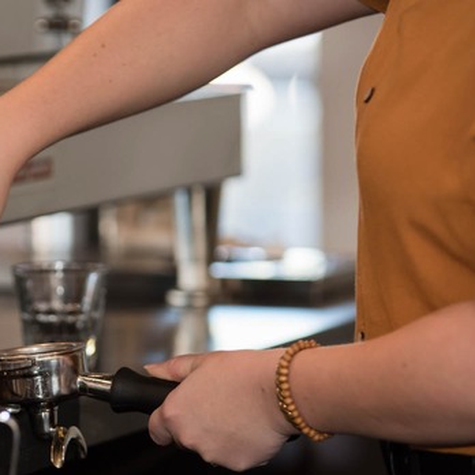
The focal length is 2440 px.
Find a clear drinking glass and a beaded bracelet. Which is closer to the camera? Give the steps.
Clear drinking glass: pixel (62, 302), depth ~ 214.5 cm
Beaded bracelet: pixel (287, 392), depth ~ 154.3 cm
Depths: 154.3 < 214.5
Closer to the camera: beaded bracelet
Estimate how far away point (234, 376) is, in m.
1.575
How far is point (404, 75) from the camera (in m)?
1.547
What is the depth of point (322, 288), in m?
2.633
